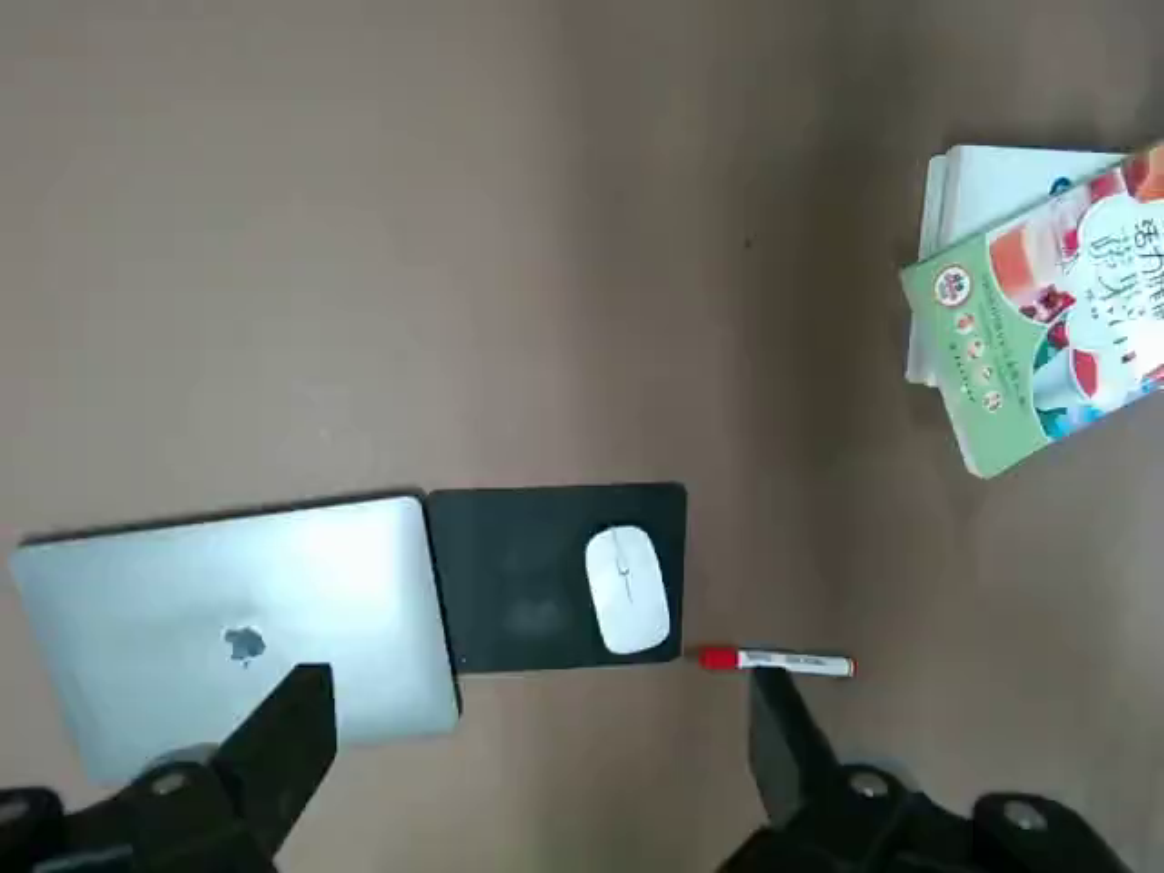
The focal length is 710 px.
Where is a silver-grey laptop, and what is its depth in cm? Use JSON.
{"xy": [168, 628], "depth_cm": 54.3}
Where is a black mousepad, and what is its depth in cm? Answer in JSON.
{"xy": [506, 544], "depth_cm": 56.6}
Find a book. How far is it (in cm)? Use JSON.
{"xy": [1041, 308], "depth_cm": 52.2}
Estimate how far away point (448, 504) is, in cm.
55.3
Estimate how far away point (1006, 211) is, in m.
0.51
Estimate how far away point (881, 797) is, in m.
0.09
